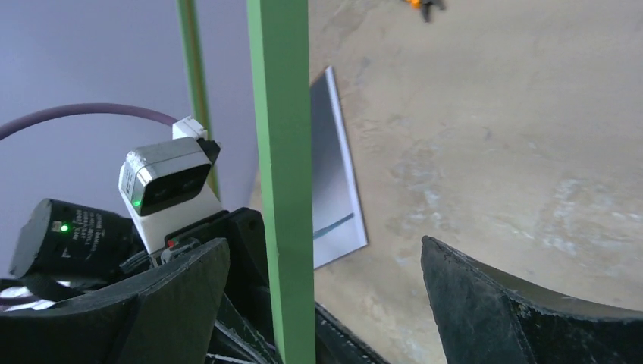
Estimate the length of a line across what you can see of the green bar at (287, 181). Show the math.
Real span: about 2.2 cm
Opposite edges: (261, 182), (311, 181)
Span in the image = sqrt((311 - 261)^2 + (182 - 181)^2) = 50 px
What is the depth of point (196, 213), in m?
0.223
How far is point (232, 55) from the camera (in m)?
0.830
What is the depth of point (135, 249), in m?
0.252
